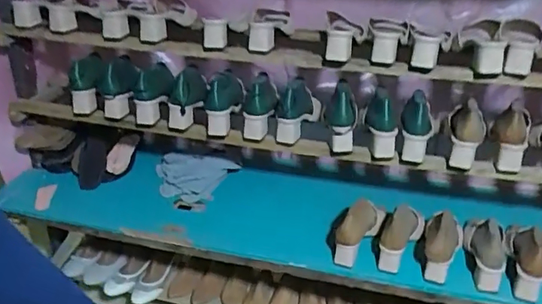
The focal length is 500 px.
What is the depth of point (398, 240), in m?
1.155
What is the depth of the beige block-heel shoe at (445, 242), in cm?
115.5
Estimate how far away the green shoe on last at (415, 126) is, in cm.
109.5
